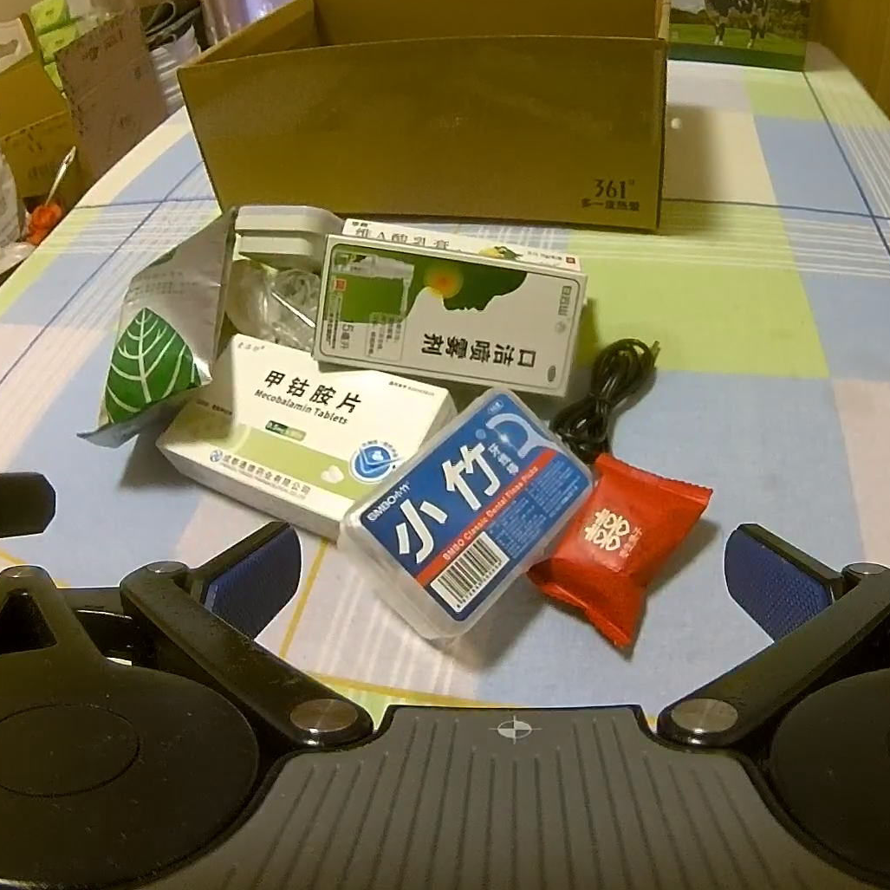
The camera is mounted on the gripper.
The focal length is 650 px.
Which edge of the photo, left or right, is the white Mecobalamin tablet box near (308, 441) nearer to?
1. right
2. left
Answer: 2.
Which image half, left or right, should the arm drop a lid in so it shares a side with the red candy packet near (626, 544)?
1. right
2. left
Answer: 1.
